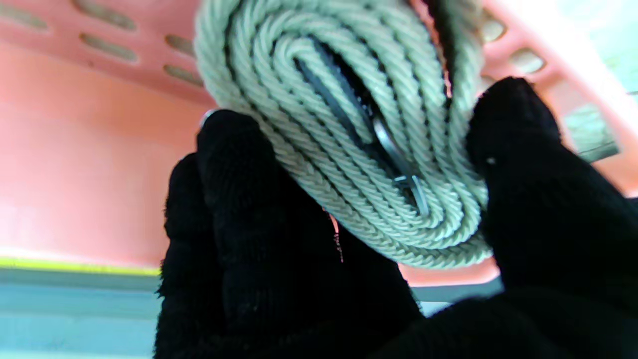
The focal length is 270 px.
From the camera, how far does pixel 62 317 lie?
12.05 inches

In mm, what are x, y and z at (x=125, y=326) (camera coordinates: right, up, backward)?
(-223, -170, -310)

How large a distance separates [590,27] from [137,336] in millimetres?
436

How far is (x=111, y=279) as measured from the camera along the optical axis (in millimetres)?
332

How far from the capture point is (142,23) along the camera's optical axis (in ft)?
0.324

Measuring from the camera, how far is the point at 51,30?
102mm

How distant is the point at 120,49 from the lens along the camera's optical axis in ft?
0.357

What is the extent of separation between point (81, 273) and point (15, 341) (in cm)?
8.4

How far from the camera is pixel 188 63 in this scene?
0.113 meters

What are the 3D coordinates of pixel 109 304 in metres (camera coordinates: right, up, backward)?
(-0.248, -0.148, -0.319)

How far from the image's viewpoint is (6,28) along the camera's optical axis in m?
0.101

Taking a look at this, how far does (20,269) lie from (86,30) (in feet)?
1.282

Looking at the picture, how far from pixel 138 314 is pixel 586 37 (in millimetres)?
434

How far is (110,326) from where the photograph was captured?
0.308 m

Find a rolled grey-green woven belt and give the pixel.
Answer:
(349, 130)
